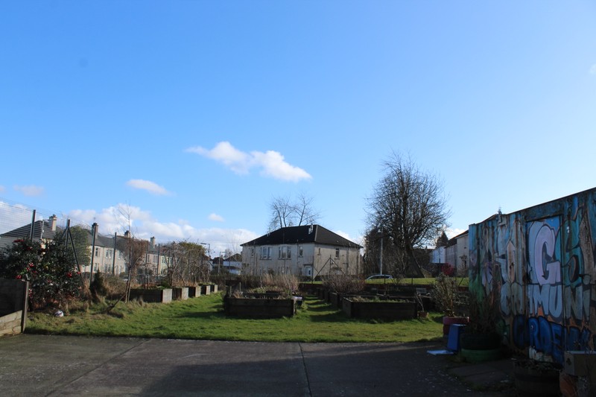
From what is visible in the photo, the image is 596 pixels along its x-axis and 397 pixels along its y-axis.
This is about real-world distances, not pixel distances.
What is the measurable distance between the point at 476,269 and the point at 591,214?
476 centimetres

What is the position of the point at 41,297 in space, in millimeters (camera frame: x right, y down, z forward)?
(-6710, 2590, 11938)

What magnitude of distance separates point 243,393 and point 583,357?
13.1ft

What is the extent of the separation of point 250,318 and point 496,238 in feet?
25.3

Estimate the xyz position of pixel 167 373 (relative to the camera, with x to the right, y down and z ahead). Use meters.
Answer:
(-2.00, 2.69, 7.03)

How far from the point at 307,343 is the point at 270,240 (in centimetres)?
5330

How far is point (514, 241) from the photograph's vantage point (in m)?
8.39

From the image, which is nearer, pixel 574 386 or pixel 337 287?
pixel 574 386

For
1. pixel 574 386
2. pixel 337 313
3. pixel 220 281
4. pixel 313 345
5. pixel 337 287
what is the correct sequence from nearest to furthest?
pixel 574 386 < pixel 313 345 < pixel 337 313 < pixel 337 287 < pixel 220 281

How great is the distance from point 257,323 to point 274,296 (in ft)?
10.6

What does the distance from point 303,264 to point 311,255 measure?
1.47m

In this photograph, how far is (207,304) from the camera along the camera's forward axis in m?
17.5

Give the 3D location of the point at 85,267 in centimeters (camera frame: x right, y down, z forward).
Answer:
(-809, 263, 1736)

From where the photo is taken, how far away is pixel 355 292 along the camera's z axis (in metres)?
18.4

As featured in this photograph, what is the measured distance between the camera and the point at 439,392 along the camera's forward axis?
6.19 m

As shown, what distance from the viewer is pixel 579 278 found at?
20.3ft

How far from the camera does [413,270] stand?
42000mm

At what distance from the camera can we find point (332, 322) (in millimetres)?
13320

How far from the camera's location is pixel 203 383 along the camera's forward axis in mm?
6445

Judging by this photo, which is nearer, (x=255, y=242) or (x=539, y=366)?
(x=539, y=366)

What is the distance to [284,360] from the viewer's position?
8.18 m

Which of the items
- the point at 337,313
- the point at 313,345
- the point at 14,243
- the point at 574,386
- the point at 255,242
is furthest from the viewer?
the point at 255,242

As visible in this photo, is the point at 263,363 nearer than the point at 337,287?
Yes
